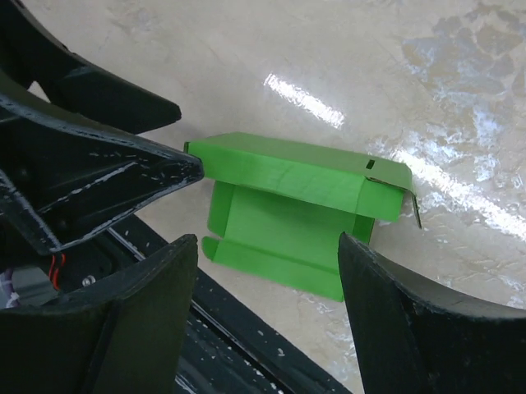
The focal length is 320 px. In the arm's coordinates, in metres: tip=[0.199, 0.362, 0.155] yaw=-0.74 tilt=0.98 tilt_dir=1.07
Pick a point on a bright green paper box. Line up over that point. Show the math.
Bright green paper box: pixel (256, 217)
Spot straight below the gripper: (320, 232)
Error right in the picture ≈ -0.059 m
Error up in the picture ≈ 0.013 m
Picture right, in the arm's axes = (cos(yaw), sin(yaw)) = (cos(-0.74), sin(-0.74)) = (0.738, -0.674)
Picture up, in the arm's axes = (-sin(yaw), cos(yaw)) = (0.674, 0.738)
Move = error right × picture right + error up × picture up = -0.059 × (0.738, -0.674) + 0.013 × (0.674, 0.738) = (-0.035, 0.049) m
Goal = tip + move = (0.199, 0.362) + (-0.035, 0.049) = (0.164, 0.411) m
Length of the move = √((-0.035)² + 0.049²) = 0.060 m
Lined up already (within 0.02 m)? 0.060 ≥ 0.02, so no
